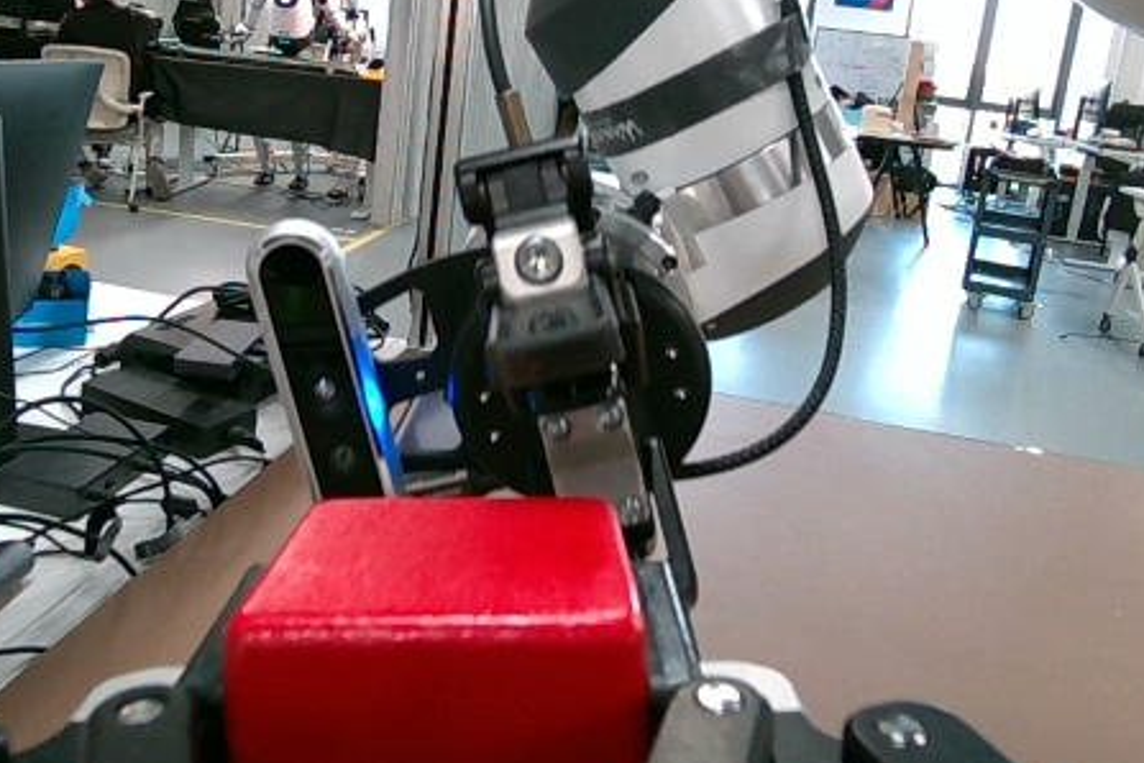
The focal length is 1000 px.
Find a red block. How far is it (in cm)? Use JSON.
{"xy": [438, 656], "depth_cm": 11.3}
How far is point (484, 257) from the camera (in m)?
0.357
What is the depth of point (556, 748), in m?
0.113
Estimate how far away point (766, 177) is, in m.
0.415
